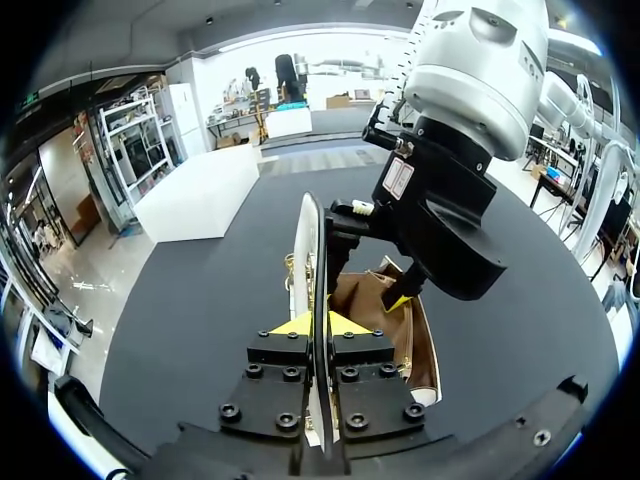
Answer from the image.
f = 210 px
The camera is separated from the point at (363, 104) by 359 centimetres.
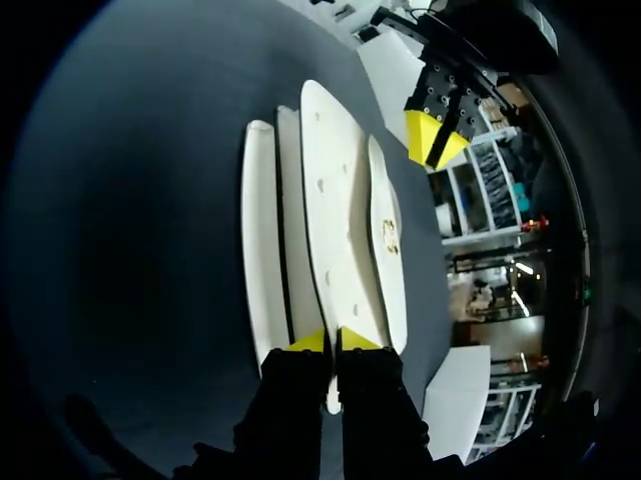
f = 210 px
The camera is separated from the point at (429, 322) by 40 centimetres.
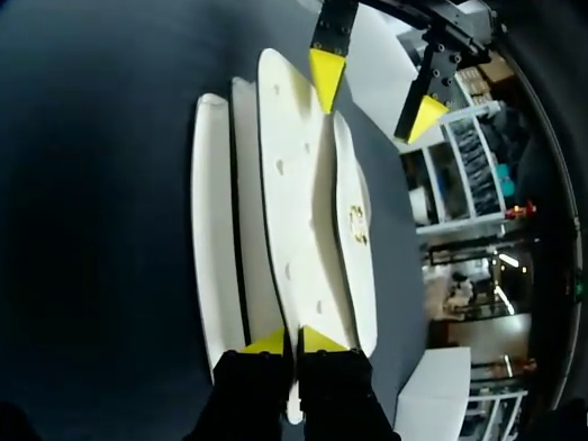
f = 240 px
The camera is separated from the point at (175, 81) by 13 centimetres.
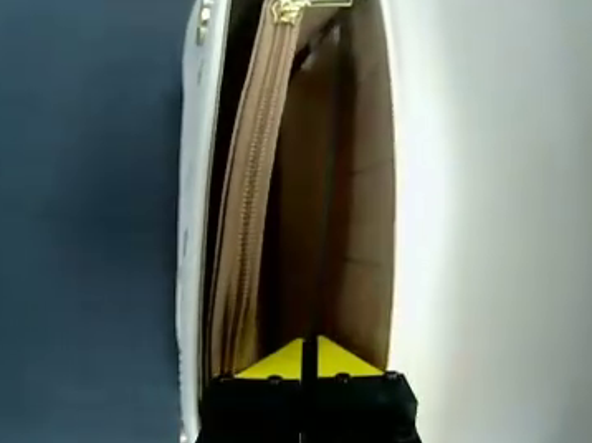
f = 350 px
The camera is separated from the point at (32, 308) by 15 centimetres.
